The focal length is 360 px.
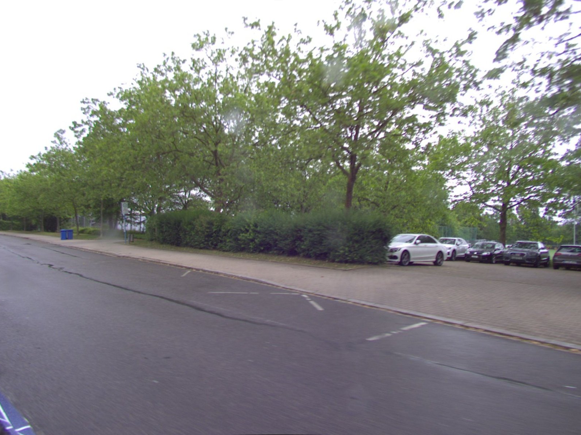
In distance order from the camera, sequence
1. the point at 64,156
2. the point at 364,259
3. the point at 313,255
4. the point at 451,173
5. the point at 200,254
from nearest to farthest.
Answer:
the point at 364,259, the point at 313,255, the point at 200,254, the point at 451,173, the point at 64,156

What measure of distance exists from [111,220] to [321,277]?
4435cm

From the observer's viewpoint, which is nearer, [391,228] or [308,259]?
[391,228]

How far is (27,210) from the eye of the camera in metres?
55.8

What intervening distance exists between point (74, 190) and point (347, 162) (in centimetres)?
3752

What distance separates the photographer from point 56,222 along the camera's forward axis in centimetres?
5208

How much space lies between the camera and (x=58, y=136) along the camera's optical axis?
43176mm

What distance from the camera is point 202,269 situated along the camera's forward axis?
45.2 ft

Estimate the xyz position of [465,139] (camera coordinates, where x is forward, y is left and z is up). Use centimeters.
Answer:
(3231, -1542, 672)

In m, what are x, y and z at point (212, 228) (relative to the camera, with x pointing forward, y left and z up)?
(20.95, 4.55, -0.66)

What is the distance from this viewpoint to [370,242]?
13.7 meters

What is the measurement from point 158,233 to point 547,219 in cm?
3116

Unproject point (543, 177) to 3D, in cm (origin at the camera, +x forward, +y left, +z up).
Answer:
(2154, -1477, 224)

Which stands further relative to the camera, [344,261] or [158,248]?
[158,248]

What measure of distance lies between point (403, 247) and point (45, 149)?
45014 millimetres

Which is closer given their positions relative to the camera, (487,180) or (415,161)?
(415,161)

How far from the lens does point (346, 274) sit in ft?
39.1

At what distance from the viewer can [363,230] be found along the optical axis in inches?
528

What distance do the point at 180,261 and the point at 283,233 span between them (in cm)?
504

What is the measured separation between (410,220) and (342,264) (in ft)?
61.3

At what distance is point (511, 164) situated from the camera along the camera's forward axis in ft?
82.4

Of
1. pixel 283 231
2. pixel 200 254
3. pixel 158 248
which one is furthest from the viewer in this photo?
pixel 158 248

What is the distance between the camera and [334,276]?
11.8 metres
